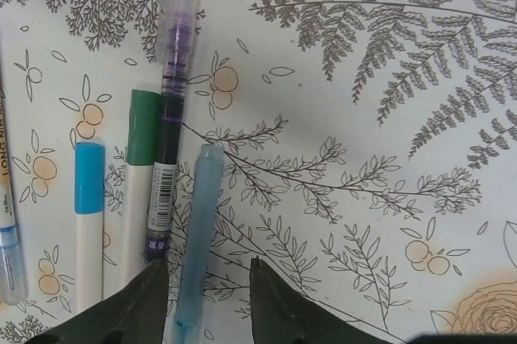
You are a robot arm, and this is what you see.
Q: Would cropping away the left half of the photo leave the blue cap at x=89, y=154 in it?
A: no
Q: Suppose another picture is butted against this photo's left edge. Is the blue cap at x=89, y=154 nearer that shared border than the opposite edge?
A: yes
